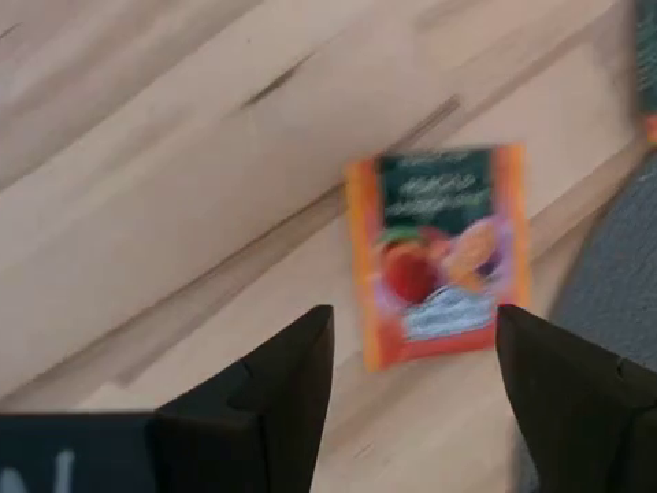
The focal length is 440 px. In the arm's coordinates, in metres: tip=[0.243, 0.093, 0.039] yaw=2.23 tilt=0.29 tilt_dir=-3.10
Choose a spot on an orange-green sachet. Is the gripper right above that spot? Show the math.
Orange-green sachet: pixel (435, 200)
Spot straight below the gripper: (382, 288)
Error right in the picture ≈ 0.019 m
Error up in the picture ≈ 0.031 m
Picture right, in the arm's axes = (cos(yaw), sin(yaw)) = (cos(2.23), sin(2.23)) = (-0.612, 0.790)
Picture up, in the arm's axes = (-sin(yaw), cos(yaw)) = (-0.790, -0.612)
Move = error right * picture right + error up * picture up = 0.019 * (-0.612, 0.790) + 0.031 * (-0.790, -0.612) = (-0.036, -0.004) m
Target = tip + move = (0.243, 0.093) + (-0.036, -0.004) = (0.207, 0.089) m
Distance to move = sqrt((-0.036)^2 + (-0.004)^2) = 0.036 m
Lined up (within 0.02 m)? 0.036 >= 0.02, so no
